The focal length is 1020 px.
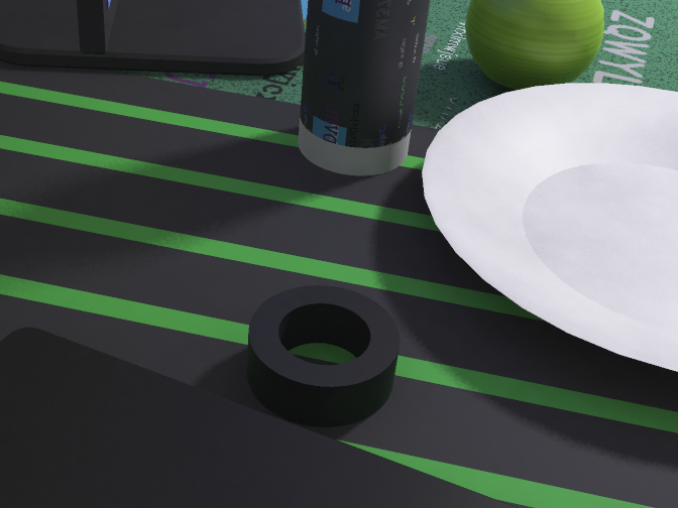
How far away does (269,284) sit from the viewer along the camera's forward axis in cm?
40.2

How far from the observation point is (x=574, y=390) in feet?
1.210

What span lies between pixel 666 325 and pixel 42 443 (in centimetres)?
23.5

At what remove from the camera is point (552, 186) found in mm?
470

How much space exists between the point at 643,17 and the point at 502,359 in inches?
14.02

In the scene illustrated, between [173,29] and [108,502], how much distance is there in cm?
32.2

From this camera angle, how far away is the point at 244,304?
1.284 feet

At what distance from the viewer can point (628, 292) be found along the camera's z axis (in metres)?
0.411

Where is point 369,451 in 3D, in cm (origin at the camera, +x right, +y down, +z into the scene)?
(1.0, 6.5, 33.7)

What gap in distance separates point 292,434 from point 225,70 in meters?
0.265

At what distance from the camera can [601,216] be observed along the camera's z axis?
454mm

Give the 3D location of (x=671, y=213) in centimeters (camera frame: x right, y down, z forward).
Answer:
(15.0, -1.8, 46.1)

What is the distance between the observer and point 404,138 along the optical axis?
1.553 feet

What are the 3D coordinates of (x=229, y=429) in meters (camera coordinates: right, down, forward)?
(-0.035, 0.056, 0.324)

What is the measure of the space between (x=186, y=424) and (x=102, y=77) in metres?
0.259

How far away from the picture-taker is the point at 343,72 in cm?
44.1

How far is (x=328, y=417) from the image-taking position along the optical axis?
341 millimetres

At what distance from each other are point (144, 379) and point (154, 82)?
0.230 m
